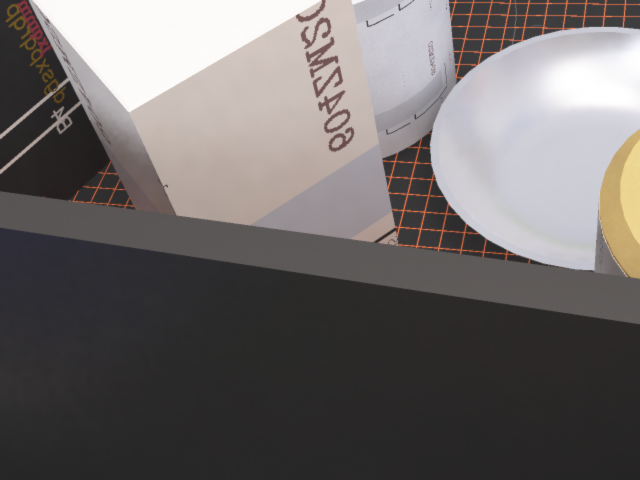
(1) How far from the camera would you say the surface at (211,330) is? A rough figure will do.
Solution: Approximately 166 millimetres.
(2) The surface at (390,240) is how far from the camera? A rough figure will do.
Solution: Approximately 328 millimetres.
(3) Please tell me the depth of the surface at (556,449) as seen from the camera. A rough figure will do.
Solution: Approximately 162 millimetres.
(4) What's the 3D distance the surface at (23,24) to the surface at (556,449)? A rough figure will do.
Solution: Approximately 265 millimetres.
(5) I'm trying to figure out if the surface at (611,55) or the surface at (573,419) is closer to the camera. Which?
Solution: The surface at (573,419).
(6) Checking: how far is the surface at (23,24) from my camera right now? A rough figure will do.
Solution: Approximately 350 millimetres.
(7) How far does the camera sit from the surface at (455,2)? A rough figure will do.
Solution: Approximately 439 millimetres.
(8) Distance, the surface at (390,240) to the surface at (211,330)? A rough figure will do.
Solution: Approximately 168 millimetres.
